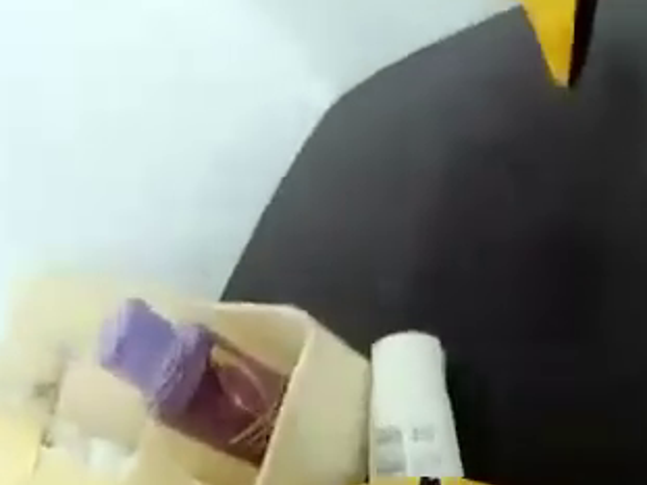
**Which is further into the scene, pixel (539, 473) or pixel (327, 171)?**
pixel (327, 171)

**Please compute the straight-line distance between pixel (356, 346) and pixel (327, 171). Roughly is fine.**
about 21 cm

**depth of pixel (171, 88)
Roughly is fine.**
about 37 cm

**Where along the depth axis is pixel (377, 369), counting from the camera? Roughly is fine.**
about 16 cm

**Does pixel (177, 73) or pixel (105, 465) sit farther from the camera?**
pixel (177, 73)

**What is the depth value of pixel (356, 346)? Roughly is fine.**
about 22 cm

